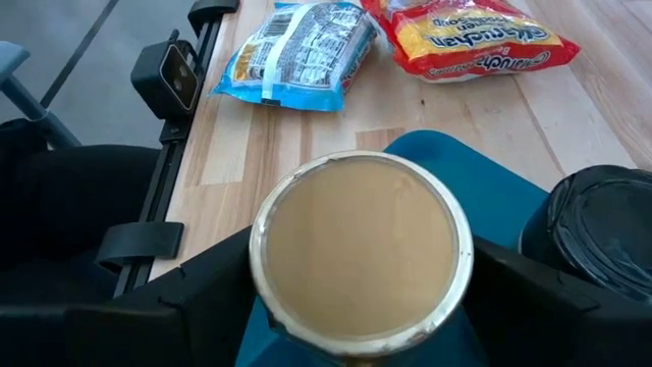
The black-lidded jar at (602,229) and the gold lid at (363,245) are 64 mm apart.
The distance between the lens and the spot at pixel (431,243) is 83 mm.
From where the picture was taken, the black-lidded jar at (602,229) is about 87 mm away.
